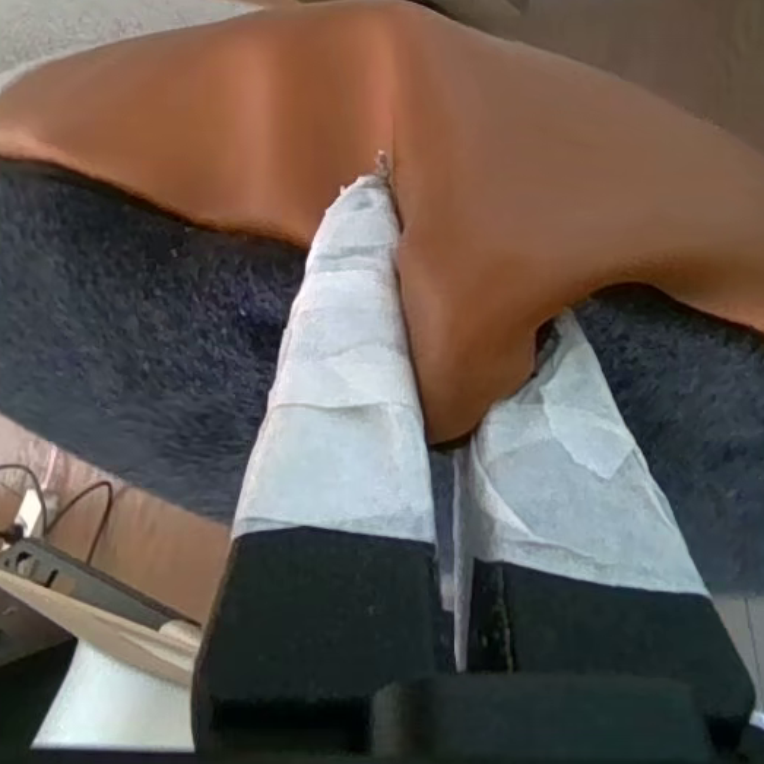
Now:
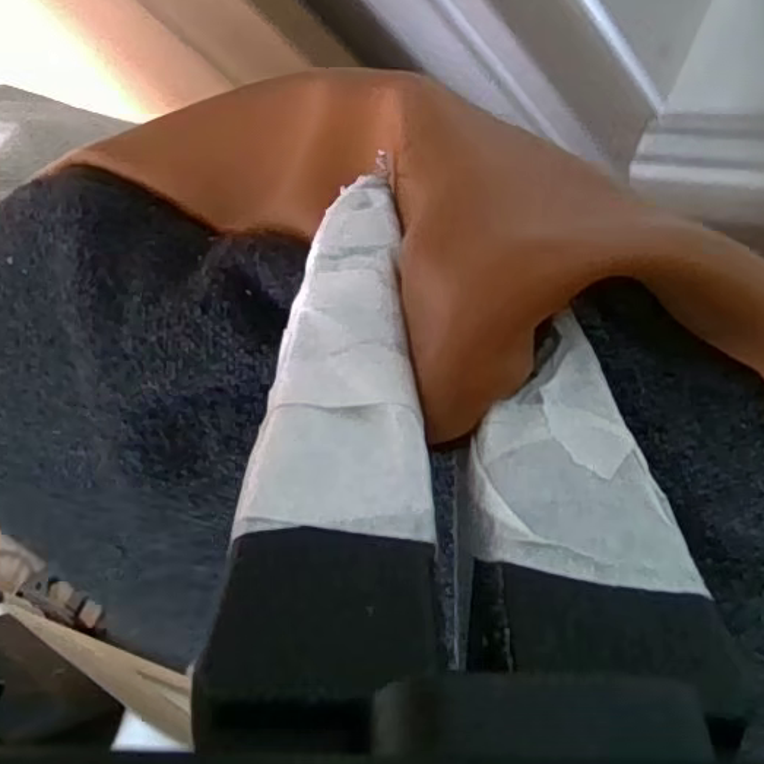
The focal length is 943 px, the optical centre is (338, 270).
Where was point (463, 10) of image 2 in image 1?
out of view
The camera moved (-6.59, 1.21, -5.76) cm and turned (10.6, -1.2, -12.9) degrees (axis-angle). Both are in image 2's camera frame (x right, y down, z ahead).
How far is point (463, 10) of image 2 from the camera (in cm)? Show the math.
In image 1: out of view, so can't triangulate
Estimated depth ≈ 94.1 cm
